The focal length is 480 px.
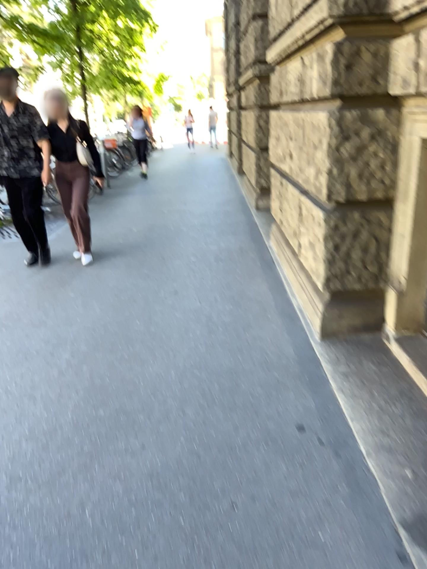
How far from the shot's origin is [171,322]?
127 inches

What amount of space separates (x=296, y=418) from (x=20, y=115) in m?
3.72

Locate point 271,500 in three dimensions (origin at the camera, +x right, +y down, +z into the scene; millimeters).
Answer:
(201, 768, 1689)

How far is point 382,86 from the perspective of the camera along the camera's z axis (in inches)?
90.8

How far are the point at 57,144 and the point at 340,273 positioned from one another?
3.14 metres

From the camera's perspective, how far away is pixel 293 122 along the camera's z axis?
10.4 feet

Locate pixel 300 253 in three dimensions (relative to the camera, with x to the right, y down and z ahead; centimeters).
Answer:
(59, -20, 330)

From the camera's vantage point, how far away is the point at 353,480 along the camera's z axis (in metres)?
1.75

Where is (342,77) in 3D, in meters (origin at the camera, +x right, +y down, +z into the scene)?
(0.62, -0.99, 2.31)

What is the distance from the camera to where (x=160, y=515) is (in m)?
1.66

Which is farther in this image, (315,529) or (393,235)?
(393,235)

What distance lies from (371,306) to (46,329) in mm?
2109

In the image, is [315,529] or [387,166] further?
[387,166]

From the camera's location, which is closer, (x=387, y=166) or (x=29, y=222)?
(x=387, y=166)

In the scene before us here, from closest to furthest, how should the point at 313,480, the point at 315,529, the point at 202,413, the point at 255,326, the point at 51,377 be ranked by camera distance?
the point at 315,529 < the point at 313,480 < the point at 202,413 < the point at 51,377 < the point at 255,326

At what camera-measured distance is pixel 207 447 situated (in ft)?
6.53

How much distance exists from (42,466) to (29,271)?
2892 millimetres

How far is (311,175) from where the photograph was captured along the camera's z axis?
2750 millimetres

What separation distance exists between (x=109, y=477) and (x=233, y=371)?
3.01ft

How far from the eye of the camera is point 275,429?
2.06 metres

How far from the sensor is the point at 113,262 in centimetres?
461

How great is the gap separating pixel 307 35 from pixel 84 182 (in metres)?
2.64

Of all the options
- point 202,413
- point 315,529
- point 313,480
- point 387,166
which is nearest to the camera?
point 315,529
